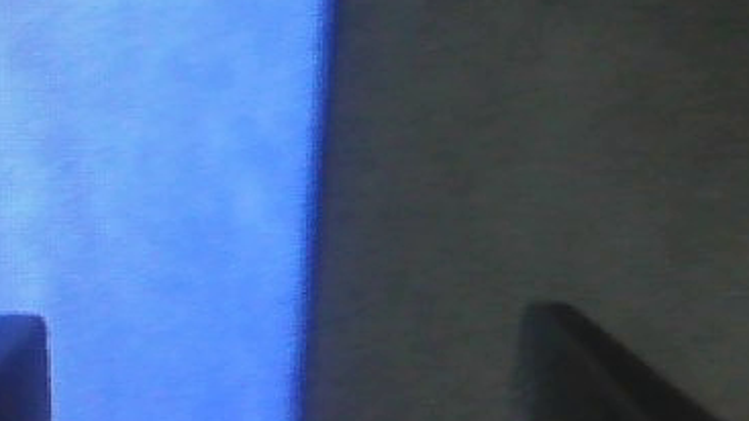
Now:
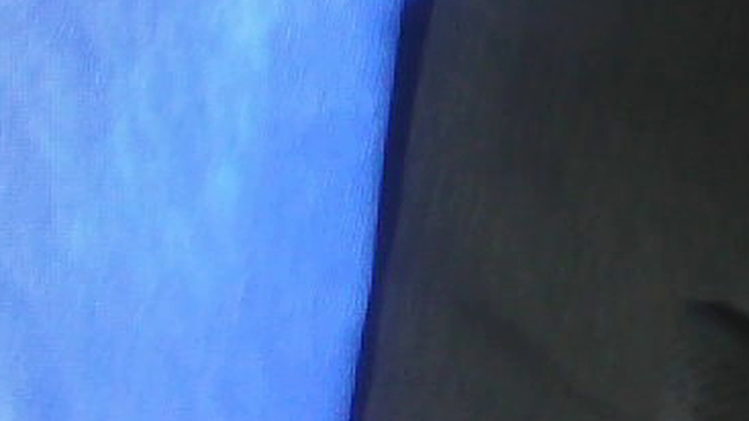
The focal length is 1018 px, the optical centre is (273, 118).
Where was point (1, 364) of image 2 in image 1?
[20, 123]
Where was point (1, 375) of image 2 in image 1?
[20, 133]
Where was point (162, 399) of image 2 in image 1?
[166, 105]
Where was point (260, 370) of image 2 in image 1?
[246, 52]
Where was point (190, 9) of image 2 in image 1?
out of view
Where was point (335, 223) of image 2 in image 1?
out of view
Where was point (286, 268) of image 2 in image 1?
out of view
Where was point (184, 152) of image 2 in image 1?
out of view
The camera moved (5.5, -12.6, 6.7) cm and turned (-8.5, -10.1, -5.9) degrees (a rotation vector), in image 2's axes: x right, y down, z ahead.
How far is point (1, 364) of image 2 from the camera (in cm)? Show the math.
Same point in image 1: (20, 123)
Lens distortion: small
Corrected for the turn = (20, 123) rotated by (8.5, 10.1, 5.9) degrees = (211, -44)
Disparity in y = -44 - 364 = -408 px
Pixels from centre = -44 - 118 = -162 px
Depth = (focal length * move down - pixels from centre * move ahead) / disparity = (1018 * (-12.6) - (-162) * 6.7) / (-408) = (-12826.8 - (-1085.4)) / (-408) = -11741.4 / (-408) = 28.8 cm
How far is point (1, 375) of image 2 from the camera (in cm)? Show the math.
Same point in image 1: (20, 133)
Lens distortion: small
Corrected for the turn = (20, 133) rotated by (8.5, 10.1, 5.9) degrees = (210, -34)
Disparity in y = -34 - 375 = -409 px
Pixels from centre = -34 - 118 = -152 px
Depth = (focal length * move down - pixels from centre * move ahead) / disparity = (1018 * (-12.6) - (-152) * 6.7) / (-409) = (-12826.8 - (-1018.4)) / (-409) = -11808.4 / (-409) = 28.9 cm
